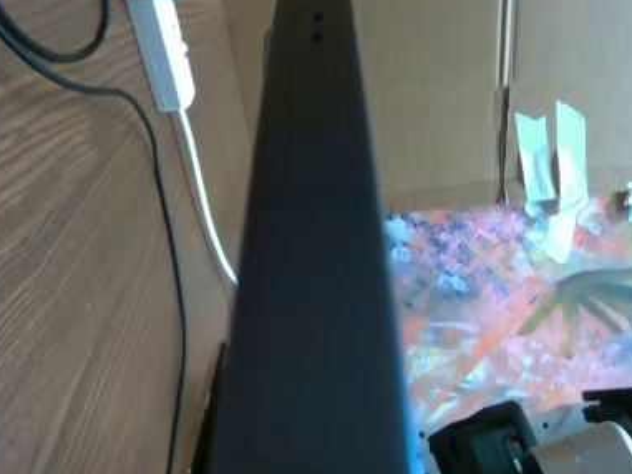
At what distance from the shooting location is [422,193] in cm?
99.7

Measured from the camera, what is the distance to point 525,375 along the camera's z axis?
124.9 cm

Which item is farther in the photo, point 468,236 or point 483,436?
point 468,236

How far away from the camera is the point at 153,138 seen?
47.0 centimetres

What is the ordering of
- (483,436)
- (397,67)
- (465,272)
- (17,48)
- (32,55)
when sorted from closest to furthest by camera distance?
(483,436)
(17,48)
(32,55)
(397,67)
(465,272)

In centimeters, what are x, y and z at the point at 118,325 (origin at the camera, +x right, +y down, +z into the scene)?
(-14.0, 6.3, 38.4)

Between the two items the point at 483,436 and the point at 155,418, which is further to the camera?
the point at 155,418

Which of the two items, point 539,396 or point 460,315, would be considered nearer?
point 460,315

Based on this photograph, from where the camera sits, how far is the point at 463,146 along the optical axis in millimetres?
948

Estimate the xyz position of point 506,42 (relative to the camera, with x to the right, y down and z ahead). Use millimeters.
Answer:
(307, -314, 856)

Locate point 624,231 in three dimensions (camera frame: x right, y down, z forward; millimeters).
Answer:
(608, -12, 1047)

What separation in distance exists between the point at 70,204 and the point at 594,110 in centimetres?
88.0

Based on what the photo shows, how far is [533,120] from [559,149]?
0.268 ft

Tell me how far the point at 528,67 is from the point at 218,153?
0.54m

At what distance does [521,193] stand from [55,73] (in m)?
0.87

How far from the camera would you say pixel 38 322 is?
293 mm

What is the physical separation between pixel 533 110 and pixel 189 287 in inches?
26.70

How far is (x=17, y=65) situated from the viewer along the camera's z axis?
11.55 inches

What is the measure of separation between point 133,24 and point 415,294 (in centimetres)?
81.5

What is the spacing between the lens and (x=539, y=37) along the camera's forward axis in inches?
33.53

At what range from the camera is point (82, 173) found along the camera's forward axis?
1.160 ft

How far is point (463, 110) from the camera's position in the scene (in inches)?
35.96

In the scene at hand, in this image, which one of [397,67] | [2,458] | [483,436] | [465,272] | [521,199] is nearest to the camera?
[483,436]
